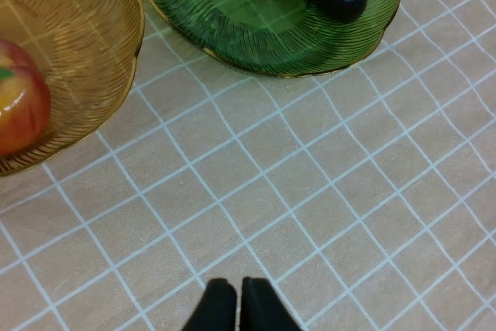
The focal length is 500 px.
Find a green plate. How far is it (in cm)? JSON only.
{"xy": [249, 21], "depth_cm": 46.5}
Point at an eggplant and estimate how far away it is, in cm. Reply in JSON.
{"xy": [346, 0], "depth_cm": 45.8}
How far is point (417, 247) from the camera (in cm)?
43.4
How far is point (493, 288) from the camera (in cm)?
43.8
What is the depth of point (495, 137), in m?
0.49
